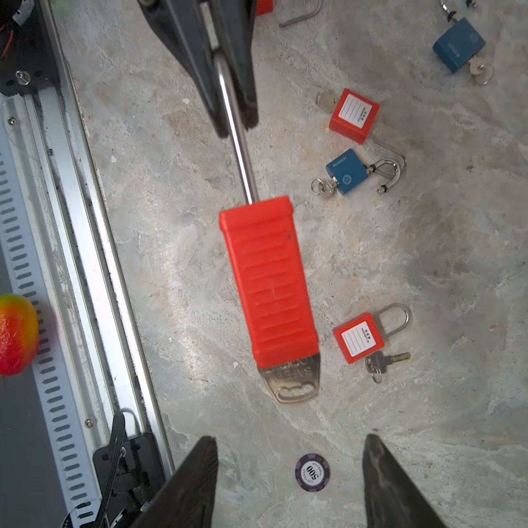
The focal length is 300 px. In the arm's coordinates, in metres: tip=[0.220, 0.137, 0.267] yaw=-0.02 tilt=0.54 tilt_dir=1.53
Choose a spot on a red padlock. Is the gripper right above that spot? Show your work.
Red padlock: at (269, 282)
Where the gripper would land: (276, 346)
Offset right in the image ≈ -0.002 m
Offset up in the image ≈ 0.050 m
Image right, in the arm's axes = (cos(yaw), sin(yaw)) = (cos(-0.02), sin(-0.02)) = (1.000, -0.020)
Image up, in the arm's axes = (-sin(yaw), cos(yaw)) = (0.020, 1.000)
Move = offset right × image right + offset up × image up = -0.002 × (1.000, -0.020) + 0.050 × (0.020, 1.000) = (-0.001, 0.050) m
Target = tip + move = (0.220, 0.137) + (-0.001, 0.050) = (0.219, 0.187) m
Distance to move = √((-0.001)² + 0.050²) = 0.050 m
Lined up (within 0.02 m)? 0.050 ≥ 0.02, so no
